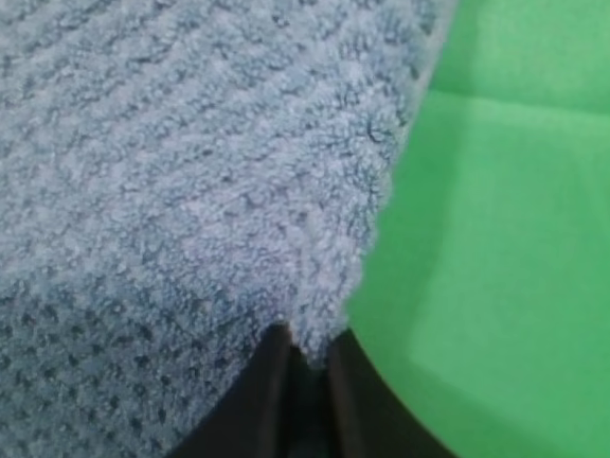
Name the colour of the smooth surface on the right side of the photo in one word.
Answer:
Green
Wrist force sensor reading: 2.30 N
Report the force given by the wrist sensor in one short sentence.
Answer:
The wrist force sensor reads 2.30 N.
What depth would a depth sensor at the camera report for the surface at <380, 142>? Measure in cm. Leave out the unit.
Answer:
10.8
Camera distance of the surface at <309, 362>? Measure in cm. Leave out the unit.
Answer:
10.4
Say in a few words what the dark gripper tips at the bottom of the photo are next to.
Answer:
The edge of the textured fabric
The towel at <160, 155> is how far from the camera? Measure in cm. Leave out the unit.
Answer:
11.7
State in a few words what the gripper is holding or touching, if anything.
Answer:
A fluffy cloth
